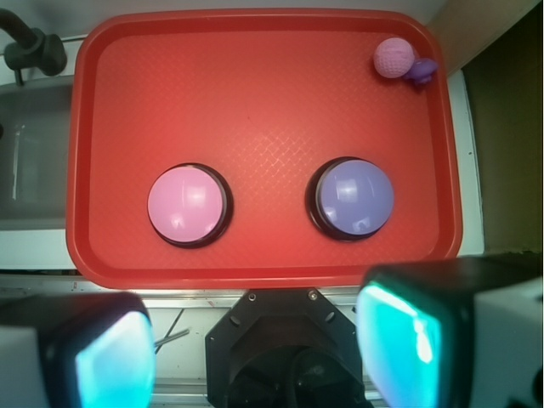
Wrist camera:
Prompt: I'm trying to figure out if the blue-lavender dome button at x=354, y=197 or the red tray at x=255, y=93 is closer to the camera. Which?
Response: the blue-lavender dome button

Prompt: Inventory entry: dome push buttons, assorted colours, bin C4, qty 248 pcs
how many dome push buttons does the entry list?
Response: The entry lists 248 pcs.

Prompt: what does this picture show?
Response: A red tray with two dome buttons, one pink and one lavender-blue, plus a small pink textured ball next to a purple piece in a corner, seen from above a gripper.

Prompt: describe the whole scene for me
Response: A red tray with rounded corners fills most of the view, with a pink dome button on the left, a lavender-blue one on the right, and a pink textured ball beside a purple piece in the top right corner. A grey sink basin and a dark faucet are on the left. Gripper fingers with glowing cyan faces show at the bottom.

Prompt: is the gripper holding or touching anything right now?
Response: No, the gripper is open and isn't holding or touching anything.

